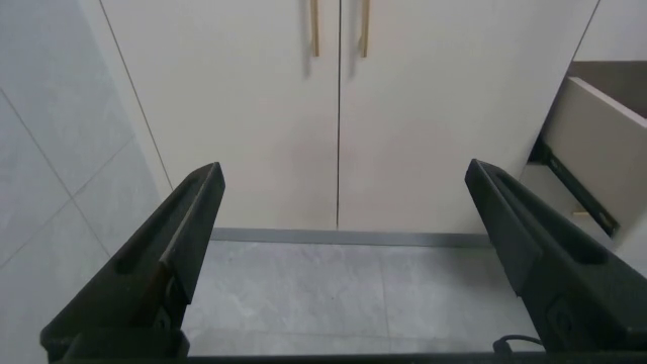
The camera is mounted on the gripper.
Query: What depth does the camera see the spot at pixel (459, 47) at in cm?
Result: 56.8
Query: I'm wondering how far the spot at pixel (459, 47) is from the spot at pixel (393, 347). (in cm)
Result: 64.9
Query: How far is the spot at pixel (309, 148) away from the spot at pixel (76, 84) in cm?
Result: 43.4
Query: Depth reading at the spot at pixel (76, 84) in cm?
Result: 55.7
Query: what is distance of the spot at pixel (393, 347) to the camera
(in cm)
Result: 76.5
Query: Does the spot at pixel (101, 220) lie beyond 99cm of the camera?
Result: No
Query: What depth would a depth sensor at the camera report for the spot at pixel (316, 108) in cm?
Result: 65.9
